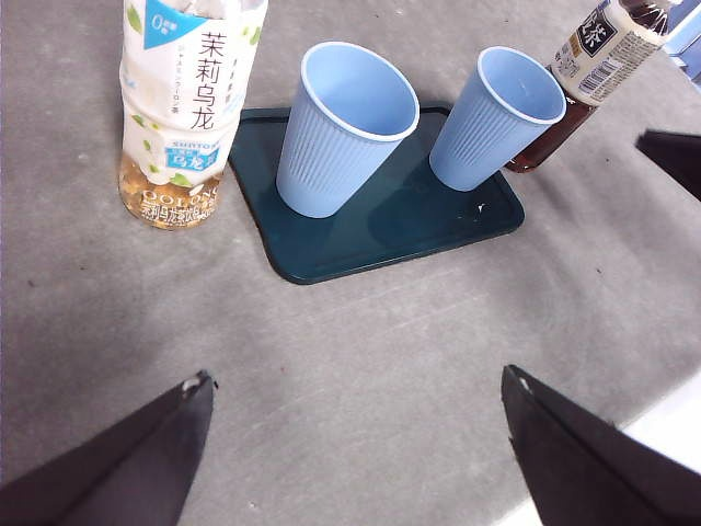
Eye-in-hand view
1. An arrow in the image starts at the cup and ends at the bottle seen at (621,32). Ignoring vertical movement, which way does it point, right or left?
right
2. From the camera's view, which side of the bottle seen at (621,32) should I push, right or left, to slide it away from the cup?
left
